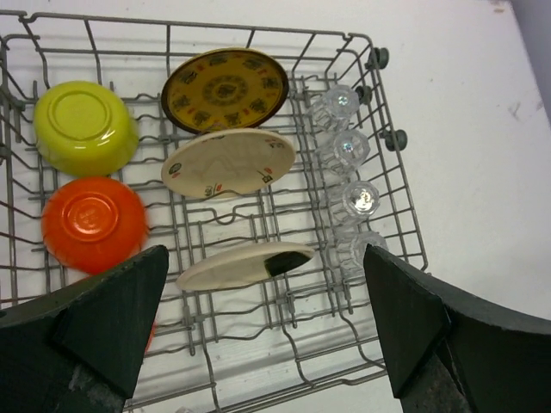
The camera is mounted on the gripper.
> Answer with one object name: which is farther from the gripper's fingertips, the plate located at (x=242, y=161) or the dish rack located at (x=278, y=340)?
the dish rack
> With the dish rack located at (x=278, y=340) as the goal, is the required motion of the lime-yellow bowl located at (x=84, y=126) to the left or to the right in the image?
right
> To drag the lime-yellow bowl located at (x=84, y=126) across to the dish rack located at (x=278, y=340), does it go up or down in the image?
down
